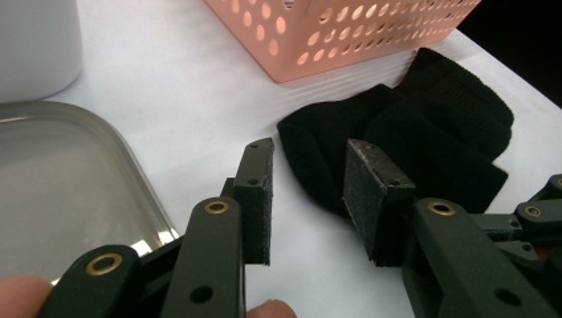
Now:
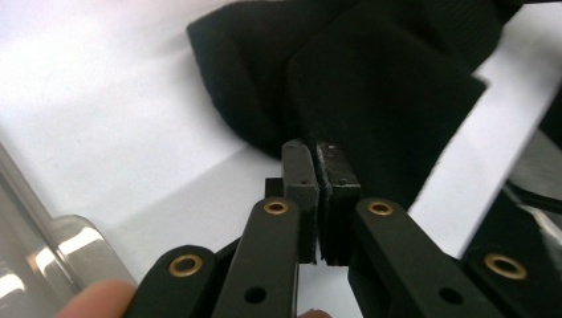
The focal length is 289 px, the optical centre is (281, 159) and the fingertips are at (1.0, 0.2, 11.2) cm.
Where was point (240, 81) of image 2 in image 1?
[317, 162]
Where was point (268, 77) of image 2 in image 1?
[336, 159]
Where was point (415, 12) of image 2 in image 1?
[441, 114]
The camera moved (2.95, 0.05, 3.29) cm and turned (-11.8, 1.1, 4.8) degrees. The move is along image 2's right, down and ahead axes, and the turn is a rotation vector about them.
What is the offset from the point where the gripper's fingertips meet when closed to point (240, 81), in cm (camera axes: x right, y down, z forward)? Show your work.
Same point in image 1: (317, 162)
Lens distortion: small
Corrected for the turn = (317, 162) rotated by (11.8, -1.1, -4.8) degrees = (310, 99)
Shift in x = 310 - 240 = 70 px
Pixels from centre = 310 - 281 = 29 px
Depth = (focal length · move right - pixels from centre · move ahead) / shift = (289 · 2.95 - 29 · 3.29) / 70 = (852.55 - 95.41) / 70 = 757.14 / 70 = 10.8 cm
Right of the camera = (x - centre x) · depth / focal length = (240 - 281) · 10.8 / 289 = -1.5 cm
Down from the camera = (y - centre y) · depth / focal length = (81 - 159) · 10.8 / 289 = -2.9 cm
Offset = (right, down, depth) - fingertips = (-1.5, -2.9, 10.8) - (1.0, 0.2, 11.2) = (-2.5, -3.1, -0.4) cm
Between the fingers? no
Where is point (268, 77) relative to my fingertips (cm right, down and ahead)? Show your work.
Same point in image 1: (336, 159)
Lens distortion: small
Corrected for the turn = (336, 159) rotated by (11.8, -1.1, -4.8) degrees = (329, 94)
Shift in x = 329 - 268 = 61 px
Pixels from centre = 329 - 281 = 48 px
Depth = (focal length · move right - pixels from centre · move ahead) / shift = (289 · 2.95 - 48 · 3.29) / 61 = (852.55 - 157.92) / 61 = 694.63 / 61 = 11.4 cm
Right of the camera = (x - centre x) · depth / focal length = (268 - 281) · 11.4 / 289 = -0.5 cm
Down from the camera = (y - centre y) · depth / focal length = (77 - 159) · 11.4 / 289 = -3.2 cm
Offset = (right, down, depth) - fingertips = (-0.5, -3.2, 11.4) - (1.0, 0.2, 11.2) = (-1.5, -3.4, 0.2) cm
Between the fingers? no
